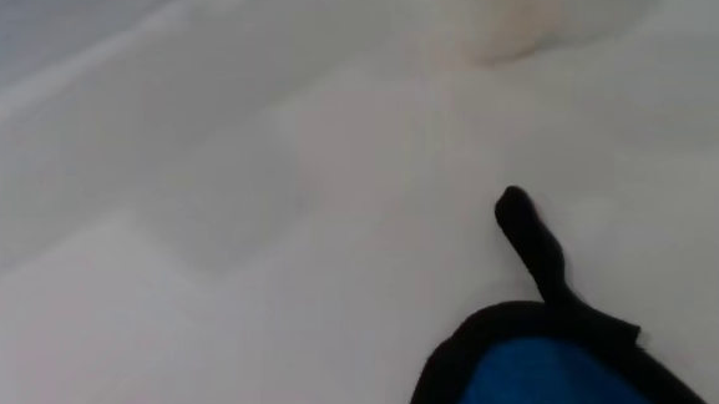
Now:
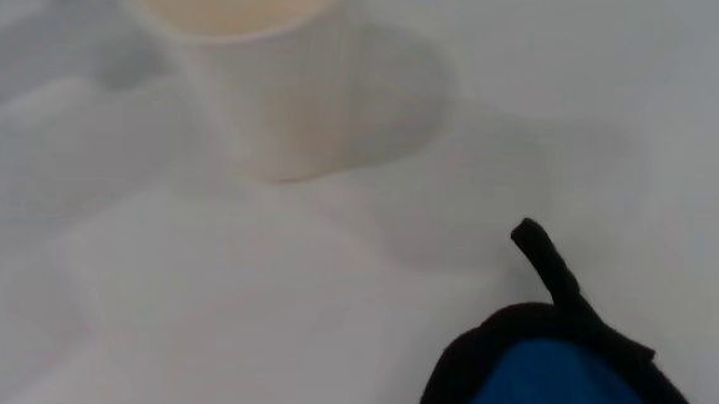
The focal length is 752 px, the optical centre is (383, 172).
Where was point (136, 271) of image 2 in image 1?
[346, 155]
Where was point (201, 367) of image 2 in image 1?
[418, 247]
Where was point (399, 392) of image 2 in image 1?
[629, 276]
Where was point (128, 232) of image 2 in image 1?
[335, 118]
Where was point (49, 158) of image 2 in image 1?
[252, 49]
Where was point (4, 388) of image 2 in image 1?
[232, 261]
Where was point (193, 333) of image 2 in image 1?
[408, 215]
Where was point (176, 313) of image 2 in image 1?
[389, 196]
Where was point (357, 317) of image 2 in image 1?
[576, 203]
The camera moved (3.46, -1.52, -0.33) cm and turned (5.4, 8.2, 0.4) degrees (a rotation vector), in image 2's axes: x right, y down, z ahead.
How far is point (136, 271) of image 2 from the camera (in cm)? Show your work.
Same point in image 1: (346, 155)
Lens distortion: small
Corrected for the turn = (346, 155) rotated by (-5.4, -8.2, -0.4) degrees = (236, 227)
Parallax in x = 236 - 136 = 100 px
Pixels from centre = 236 - 383 = -147 px
Depth = (focal length × move right - pixels from centre × move ahead) / parallax = (752 × 3.46 - (-147) × (-0.33)) / 100 = (2601.92 - 48.51) / 100 = 2553.41 / 100 = 25.5 cm
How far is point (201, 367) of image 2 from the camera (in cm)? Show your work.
Same point in image 1: (418, 247)
Lens distortion: small
Corrected for the turn = (418, 247) rotated by (-5.4, -8.2, -0.4) degrees = (311, 320)
Parallax in x = 311 - 201 = 110 px
Pixels from centre = 311 - 383 = -72 px
Depth = (focal length × move right - pixels from centre × move ahead) / parallax = (752 × 3.46 - (-72) × (-0.33)) / 110 = (2601.92 - 23.76) / 110 = 2578.16 / 110 = 23.4 cm
